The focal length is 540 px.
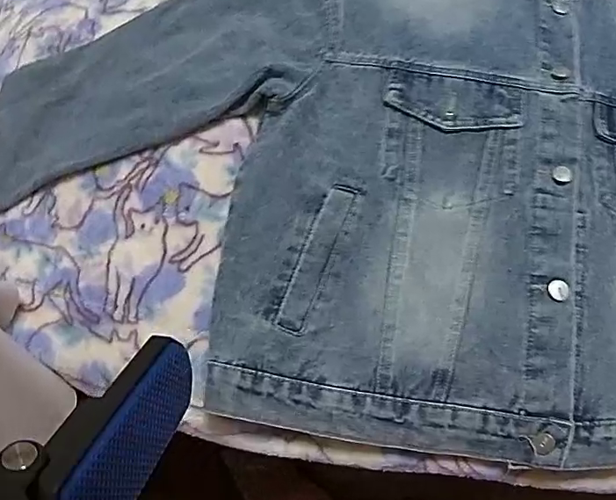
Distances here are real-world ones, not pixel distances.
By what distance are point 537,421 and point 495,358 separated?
59mm

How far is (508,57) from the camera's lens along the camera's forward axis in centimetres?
47.9

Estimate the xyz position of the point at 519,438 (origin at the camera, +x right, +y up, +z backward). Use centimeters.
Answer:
(15.1, -14.4, -36.5)

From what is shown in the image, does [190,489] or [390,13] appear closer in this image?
[390,13]

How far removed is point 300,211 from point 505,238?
172mm

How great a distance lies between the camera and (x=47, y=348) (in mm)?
437

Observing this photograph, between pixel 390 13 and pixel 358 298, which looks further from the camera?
pixel 390 13

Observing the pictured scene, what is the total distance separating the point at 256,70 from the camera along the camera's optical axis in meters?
0.51

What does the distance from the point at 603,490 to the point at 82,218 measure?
51.3cm

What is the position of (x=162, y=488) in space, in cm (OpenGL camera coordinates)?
(-30.1, -46.7, -96.9)

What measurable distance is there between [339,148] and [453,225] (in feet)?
0.40

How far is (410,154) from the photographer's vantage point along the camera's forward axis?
0.47 m

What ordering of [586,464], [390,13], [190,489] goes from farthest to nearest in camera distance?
[190,489] → [390,13] → [586,464]

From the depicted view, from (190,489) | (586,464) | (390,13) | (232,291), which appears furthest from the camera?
(190,489)

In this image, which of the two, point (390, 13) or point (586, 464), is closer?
point (586, 464)

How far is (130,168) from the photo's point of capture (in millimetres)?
485

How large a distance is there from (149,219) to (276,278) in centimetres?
12.8

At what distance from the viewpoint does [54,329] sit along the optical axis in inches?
17.50

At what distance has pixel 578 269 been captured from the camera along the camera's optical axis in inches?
15.99

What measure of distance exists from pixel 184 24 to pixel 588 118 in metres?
0.44

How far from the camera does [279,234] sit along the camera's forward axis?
0.45 meters

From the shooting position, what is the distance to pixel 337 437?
39.0 centimetres

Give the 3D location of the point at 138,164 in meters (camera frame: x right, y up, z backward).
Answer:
(-0.161, 0.075, -0.486)
